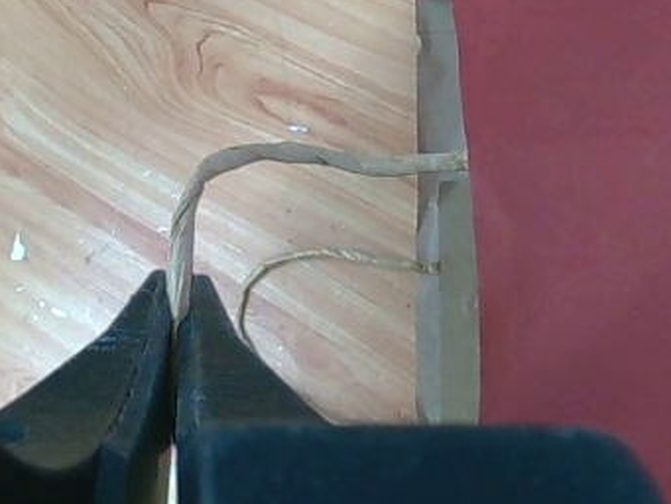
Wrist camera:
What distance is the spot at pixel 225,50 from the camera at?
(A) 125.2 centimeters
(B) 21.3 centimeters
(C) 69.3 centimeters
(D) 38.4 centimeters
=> D
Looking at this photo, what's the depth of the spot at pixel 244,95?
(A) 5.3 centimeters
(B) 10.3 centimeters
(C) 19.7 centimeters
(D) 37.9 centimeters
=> D
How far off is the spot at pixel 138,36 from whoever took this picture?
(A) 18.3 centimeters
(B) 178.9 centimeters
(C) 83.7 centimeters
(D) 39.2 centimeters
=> D
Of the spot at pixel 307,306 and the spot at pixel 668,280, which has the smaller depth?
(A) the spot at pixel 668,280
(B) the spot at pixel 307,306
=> A
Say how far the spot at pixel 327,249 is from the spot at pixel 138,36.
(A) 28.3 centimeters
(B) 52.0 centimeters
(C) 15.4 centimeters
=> C
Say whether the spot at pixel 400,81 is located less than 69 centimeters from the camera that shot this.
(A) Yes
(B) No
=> A
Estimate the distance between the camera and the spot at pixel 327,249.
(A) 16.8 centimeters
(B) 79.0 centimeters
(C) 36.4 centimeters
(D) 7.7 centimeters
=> C
